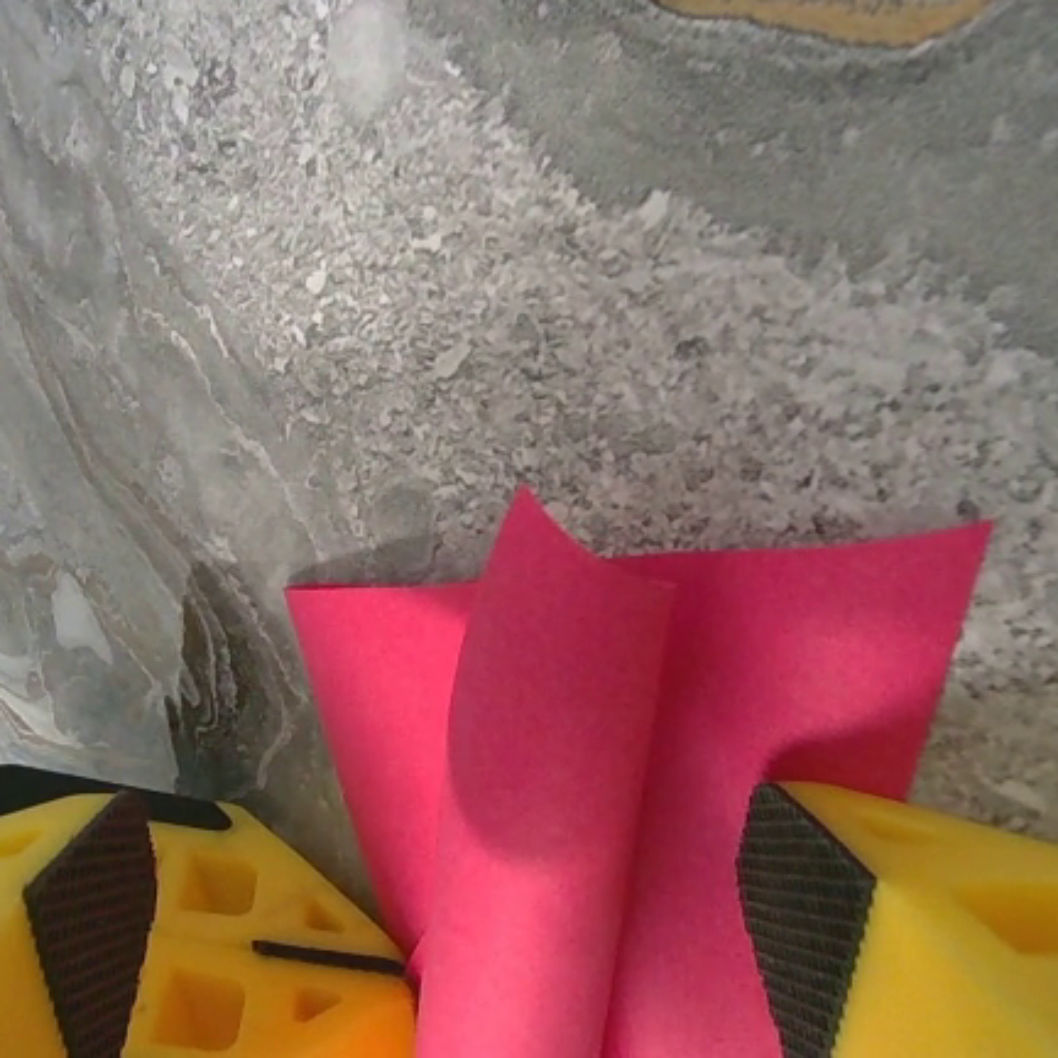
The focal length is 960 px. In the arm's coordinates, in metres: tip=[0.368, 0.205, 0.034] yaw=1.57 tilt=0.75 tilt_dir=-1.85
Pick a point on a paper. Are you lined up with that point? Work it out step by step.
Paper: at (559, 728)
Going straight down, the gripper lands at: (542, 768)
Error right in the picture ~ 0.001 m
Error up in the picture ~ 0.005 m
Picture right, in the arm's axes = (cos(yaw), sin(yaw)) = (cos(1.57), sin(1.57)) = (0.001, 1.000)
Picture up, in the arm's axes = (-sin(yaw), cos(yaw)) = (-1.000, 0.001)
Move = error right * picture right + error up * picture up = 0.001 * (0.001, 1.000) + 0.005 * (-1.000, 0.001) = (-0.005, 0.001) m
New position = tip + move = (0.368, 0.205) + (-0.005, 0.001) = (0.363, 0.206) m
Length of the move = sqrt((-0.005)**2 + 0.001**2) = 0.005 m
Lined up (within 0.02 m)? 0.005 < 0.02, so yes
